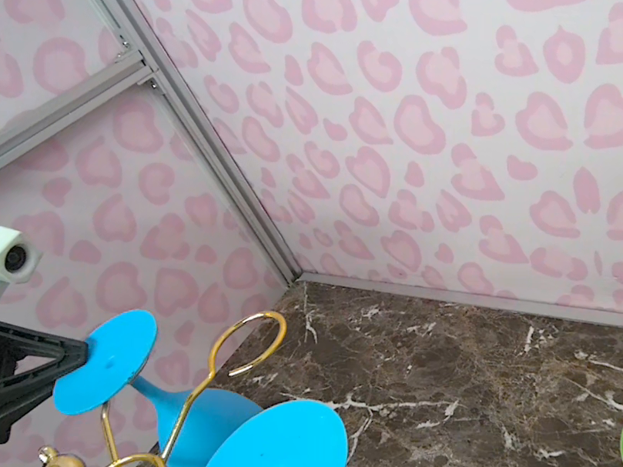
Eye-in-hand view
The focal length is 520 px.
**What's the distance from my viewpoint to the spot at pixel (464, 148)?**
59.5 centimeters

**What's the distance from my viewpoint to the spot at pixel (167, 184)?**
89.7 centimeters

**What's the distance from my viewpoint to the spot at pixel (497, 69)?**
51.0 centimeters

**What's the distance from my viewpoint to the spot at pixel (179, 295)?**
91.2 centimeters

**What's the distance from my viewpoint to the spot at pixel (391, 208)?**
74.4 centimeters

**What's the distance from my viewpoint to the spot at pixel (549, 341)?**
57.6 centimeters

